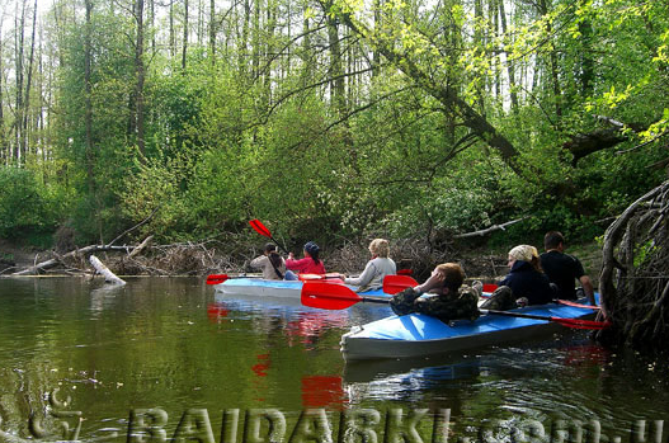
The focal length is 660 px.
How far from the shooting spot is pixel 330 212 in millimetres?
18553

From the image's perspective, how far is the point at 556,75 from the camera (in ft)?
51.1

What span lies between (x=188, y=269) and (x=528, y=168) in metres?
11.3

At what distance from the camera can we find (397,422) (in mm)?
4689

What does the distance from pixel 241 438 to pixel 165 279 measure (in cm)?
1519

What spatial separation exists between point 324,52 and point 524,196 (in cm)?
549

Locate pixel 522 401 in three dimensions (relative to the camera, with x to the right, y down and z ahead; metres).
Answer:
(1.49, 1.43, 5.21)

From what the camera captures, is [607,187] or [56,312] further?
[607,187]

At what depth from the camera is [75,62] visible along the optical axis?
2775cm

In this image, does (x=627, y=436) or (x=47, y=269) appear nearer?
(x=627, y=436)

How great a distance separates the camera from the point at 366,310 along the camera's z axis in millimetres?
11745

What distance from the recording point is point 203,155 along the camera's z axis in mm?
24642

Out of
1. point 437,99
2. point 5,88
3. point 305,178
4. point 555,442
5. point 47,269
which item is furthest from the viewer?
point 5,88

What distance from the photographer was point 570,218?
15.4 metres

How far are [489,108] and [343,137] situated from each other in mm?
3692

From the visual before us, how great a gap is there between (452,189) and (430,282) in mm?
9529

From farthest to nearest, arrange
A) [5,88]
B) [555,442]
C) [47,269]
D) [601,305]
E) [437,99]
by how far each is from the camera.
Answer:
[5,88], [47,269], [437,99], [601,305], [555,442]

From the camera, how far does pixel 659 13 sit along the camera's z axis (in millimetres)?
9553

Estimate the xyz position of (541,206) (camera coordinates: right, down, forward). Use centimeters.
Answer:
(505, -37, 1606)

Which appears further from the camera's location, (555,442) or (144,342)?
(144,342)

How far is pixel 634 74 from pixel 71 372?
10734mm

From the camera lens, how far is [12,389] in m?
5.60

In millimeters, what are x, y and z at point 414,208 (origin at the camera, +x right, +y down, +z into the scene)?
(1978, -313, 16320)
